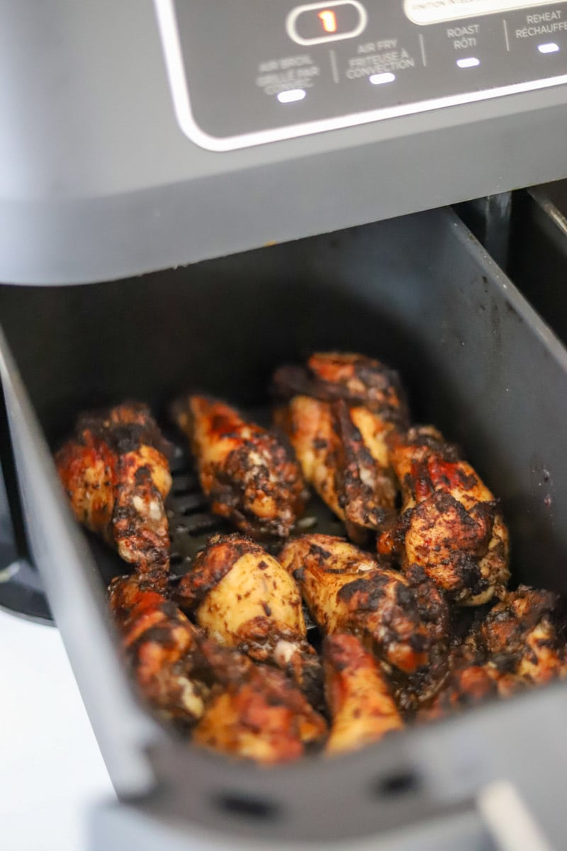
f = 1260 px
sensor-to-browned chicken meat @ column 344, row 434 distance (cm) = 49.7
the spot at pixel column 300, row 322 distance to camera (cm) = 53.1
farther from lens, the spot at pixel column 422, row 559 or the spot at pixel column 37, row 115 = spot at pixel column 422, row 559
the spot at pixel column 565, row 72 depth estimate (cm) = 40.6
